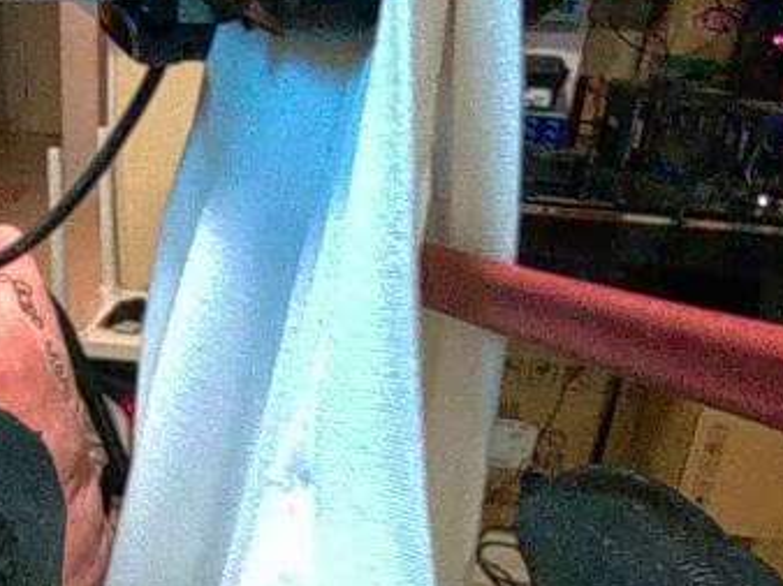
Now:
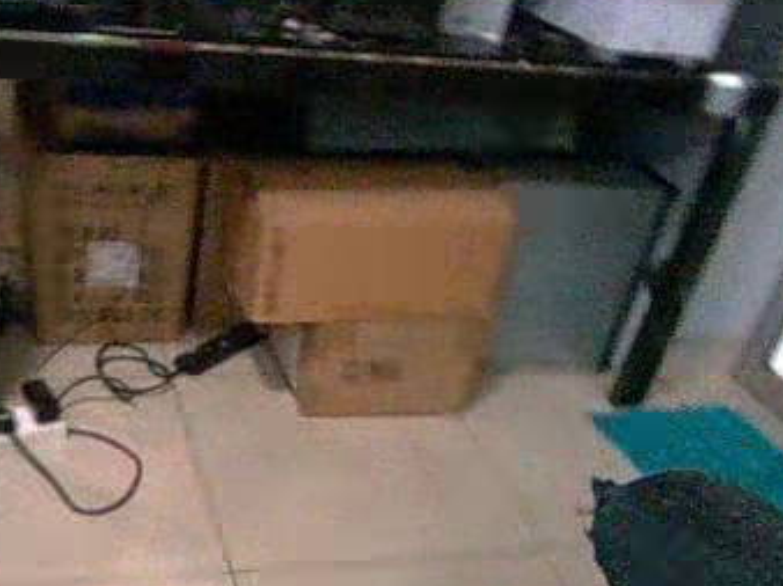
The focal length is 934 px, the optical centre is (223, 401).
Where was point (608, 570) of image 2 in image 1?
on the gripper
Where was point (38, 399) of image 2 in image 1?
hidden
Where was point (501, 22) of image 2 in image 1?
out of view
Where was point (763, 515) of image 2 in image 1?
on the gripper
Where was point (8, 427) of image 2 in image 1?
out of view
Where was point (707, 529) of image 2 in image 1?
on the gripper
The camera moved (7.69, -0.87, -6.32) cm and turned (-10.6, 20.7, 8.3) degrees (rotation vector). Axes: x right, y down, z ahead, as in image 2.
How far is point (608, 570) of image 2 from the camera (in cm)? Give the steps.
Same point in image 1: it moves with the camera, so can't triangulate
Depth by eye: about 10.4 cm
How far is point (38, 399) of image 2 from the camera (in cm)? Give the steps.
Same point in image 1: hidden, so can't triangulate
Depth by eye: about 148.3 cm
